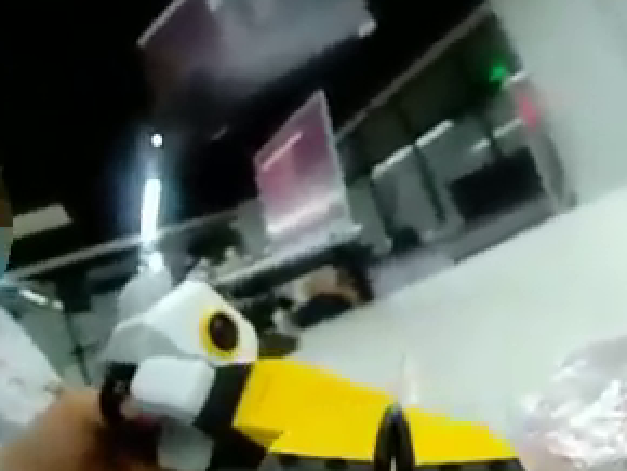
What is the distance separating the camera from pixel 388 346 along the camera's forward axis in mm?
432

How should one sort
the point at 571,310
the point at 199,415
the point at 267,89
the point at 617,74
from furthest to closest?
the point at 617,74 → the point at 267,89 → the point at 571,310 → the point at 199,415

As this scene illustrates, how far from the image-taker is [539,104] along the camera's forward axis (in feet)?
9.023

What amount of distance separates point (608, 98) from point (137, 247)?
4.967m

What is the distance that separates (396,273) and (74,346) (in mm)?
3135

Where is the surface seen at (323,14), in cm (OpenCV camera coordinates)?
(0.8, -38.5, 73.7)

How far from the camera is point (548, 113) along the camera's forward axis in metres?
2.709

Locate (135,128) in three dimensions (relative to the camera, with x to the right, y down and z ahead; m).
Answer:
(-1.708, -0.967, 4.033)

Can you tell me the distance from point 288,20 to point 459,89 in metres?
3.361

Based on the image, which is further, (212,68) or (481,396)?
(212,68)

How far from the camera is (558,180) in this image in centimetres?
274.8

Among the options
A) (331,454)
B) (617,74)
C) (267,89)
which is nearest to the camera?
(331,454)

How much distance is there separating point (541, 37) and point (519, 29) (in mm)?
194

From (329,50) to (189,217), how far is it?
4.687m

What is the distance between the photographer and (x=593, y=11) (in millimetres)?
2215

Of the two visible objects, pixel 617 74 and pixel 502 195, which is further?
pixel 502 195

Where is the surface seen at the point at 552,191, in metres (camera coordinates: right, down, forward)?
(1.586, -0.281, 2.763)

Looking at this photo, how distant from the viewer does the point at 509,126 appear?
3.385 metres

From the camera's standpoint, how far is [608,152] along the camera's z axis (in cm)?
240.0

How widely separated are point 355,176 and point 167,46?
169.76 inches

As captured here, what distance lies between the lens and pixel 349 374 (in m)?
0.373

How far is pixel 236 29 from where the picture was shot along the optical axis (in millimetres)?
859
